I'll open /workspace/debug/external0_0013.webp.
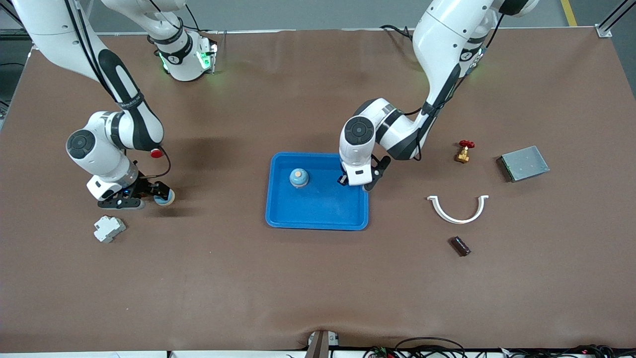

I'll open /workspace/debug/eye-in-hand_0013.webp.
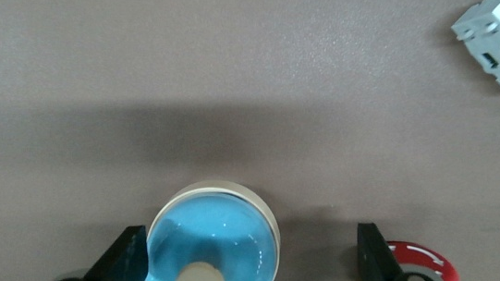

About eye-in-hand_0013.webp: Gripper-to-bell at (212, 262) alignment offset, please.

left by 15 mm / down by 2 mm

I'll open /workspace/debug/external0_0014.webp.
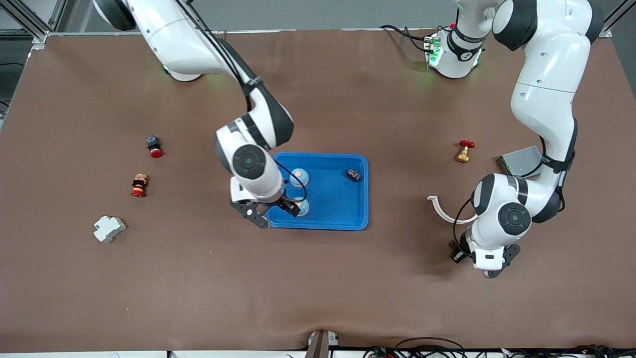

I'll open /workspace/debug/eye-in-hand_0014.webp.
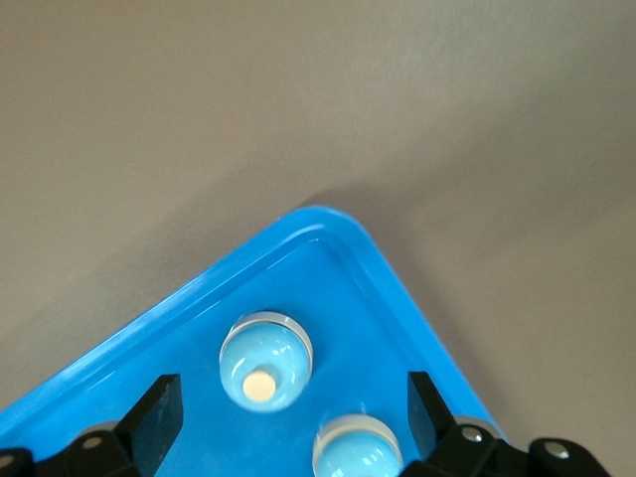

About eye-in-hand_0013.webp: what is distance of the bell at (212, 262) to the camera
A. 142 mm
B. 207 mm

A. 142 mm

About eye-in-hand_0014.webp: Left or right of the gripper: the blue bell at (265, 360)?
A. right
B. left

B. left

